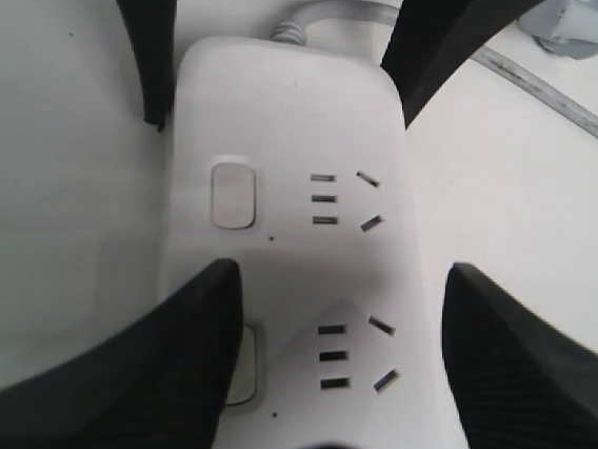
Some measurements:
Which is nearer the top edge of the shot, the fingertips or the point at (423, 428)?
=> the fingertips
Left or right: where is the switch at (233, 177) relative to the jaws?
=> left
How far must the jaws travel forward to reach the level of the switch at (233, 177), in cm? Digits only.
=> 3.5
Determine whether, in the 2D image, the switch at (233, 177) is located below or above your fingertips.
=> above
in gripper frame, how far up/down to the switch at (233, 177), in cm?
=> 2.4 up
